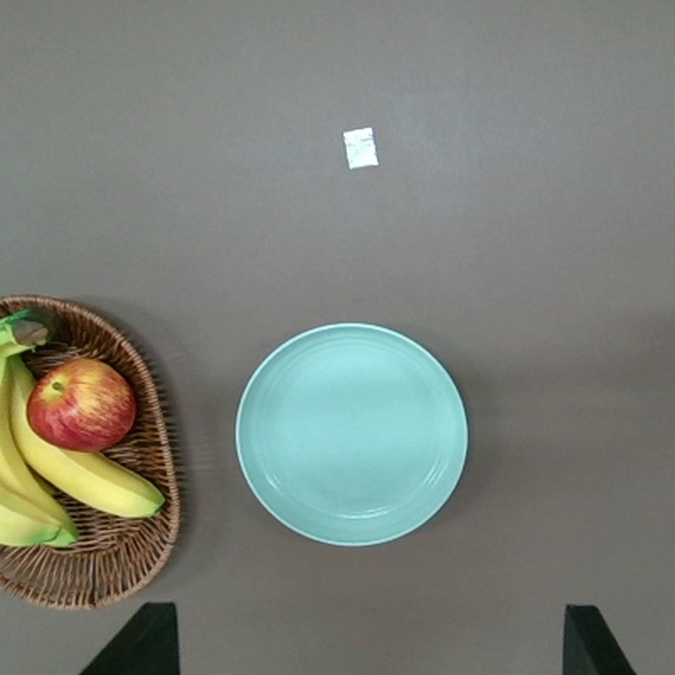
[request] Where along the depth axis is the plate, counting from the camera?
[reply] Approximately 580 millimetres.
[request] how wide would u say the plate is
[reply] Approximately 198 millimetres.
